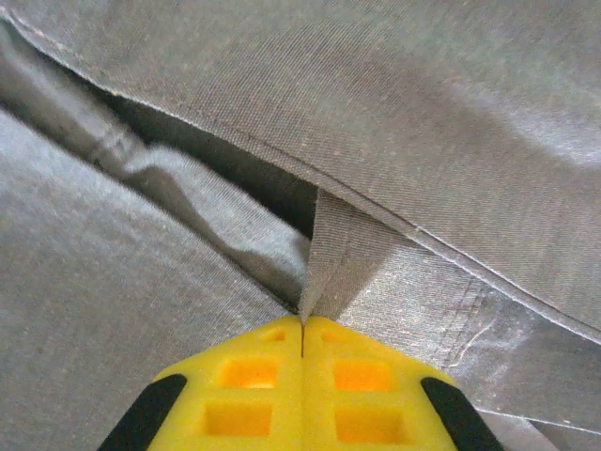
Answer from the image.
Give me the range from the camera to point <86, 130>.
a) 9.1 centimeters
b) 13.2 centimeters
a
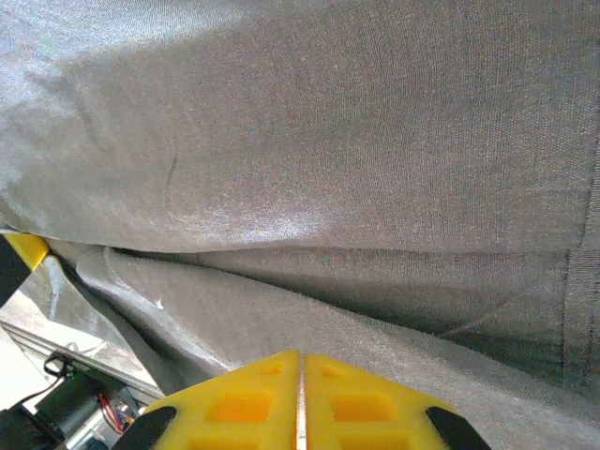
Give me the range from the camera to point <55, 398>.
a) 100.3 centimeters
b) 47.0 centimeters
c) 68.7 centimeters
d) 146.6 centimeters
b
